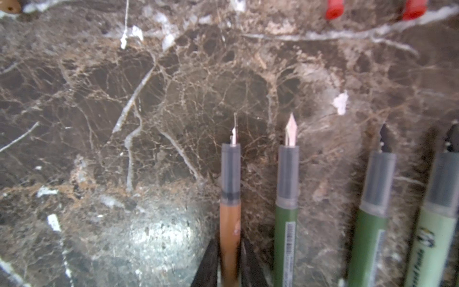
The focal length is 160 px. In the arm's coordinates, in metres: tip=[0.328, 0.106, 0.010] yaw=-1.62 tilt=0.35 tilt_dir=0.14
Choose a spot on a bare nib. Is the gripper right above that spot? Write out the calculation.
Bare nib: pixel (290, 128)
Where the gripper would land: (226, 235)
Offset right in the image ≈ 0.034 m
Offset up in the image ≈ 0.059 m
Image right, in the arm's axes = (cos(yaw), sin(yaw)) = (cos(-1.62), sin(-1.62)) = (-0.049, -0.999)
Image up, in the arm's axes = (-sin(yaw), cos(yaw)) = (0.999, -0.049)
Move = offset right × image right + offset up × image up = 0.034 × (-0.049, -0.999) + 0.059 × (0.999, -0.049) = (0.057, -0.037) m
Goal = tip + move = (0.328, 0.106) + (0.057, -0.037) = (0.385, 0.069) m
Length of the move = √(0.057² + (-0.037)²) = 0.068 m
Lined up (within 0.02 m)? 0.068 ≥ 0.02, so no
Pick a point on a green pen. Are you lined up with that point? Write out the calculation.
Green pen: pixel (289, 151)
Where the gripper would land: (226, 235)
Offset right in the image ≈ 0.034 m
Offset up in the image ≈ 0.048 m
Image right, in the arm's axes = (cos(yaw), sin(yaw)) = (cos(-1.62), sin(-1.62)) = (-0.049, -0.999)
Image up, in the arm's axes = (-sin(yaw), cos(yaw)) = (0.999, -0.049)
Move = offset right × image right + offset up × image up = 0.034 × (-0.049, -0.999) + 0.048 × (0.999, -0.049) = (0.046, -0.036) m
Goal = tip + move = (0.328, 0.106) + (0.046, -0.036) = (0.374, 0.070) m
Length of the move = √(0.046² + (-0.036)²) = 0.058 m
Lined up (within 0.02 m)? 0.058 ≥ 0.02, so no
